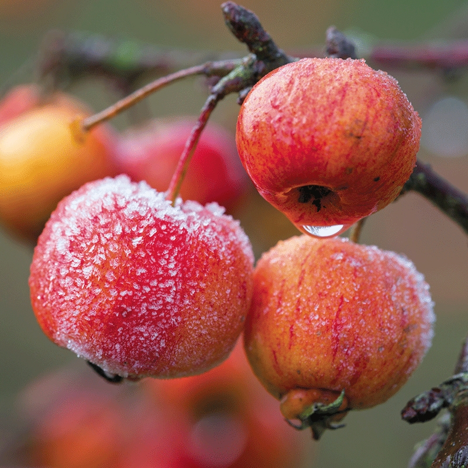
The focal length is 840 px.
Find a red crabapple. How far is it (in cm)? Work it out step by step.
Pixel: (141, 281)
Endpoints: (34, 251), (247, 309)
Apparent size = √((247 - 34)² + (309 - 251)²) = 221 px
Real size ≈ 3.0 cm
Depth = focal length · real size / apparent size = 840 · 3.0 / 221 = 11.4 cm
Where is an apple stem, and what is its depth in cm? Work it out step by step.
Pixel: (156, 86)
Endpoints: (81, 123), (236, 59)
Apparent size = √((236 - 81)² + (123 - 59)²) = 168 px
Real size ≈ 2.5 cm
Depth = focal length · real size / apparent size = 840 · 2.5 / 168 = 12.5 cm
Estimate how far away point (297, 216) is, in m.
0.11
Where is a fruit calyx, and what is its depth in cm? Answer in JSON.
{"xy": [315, 409], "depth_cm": 11.8}
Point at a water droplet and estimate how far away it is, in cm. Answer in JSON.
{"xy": [324, 230], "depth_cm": 11.7}
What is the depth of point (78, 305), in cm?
11.4
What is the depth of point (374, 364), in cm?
11.7
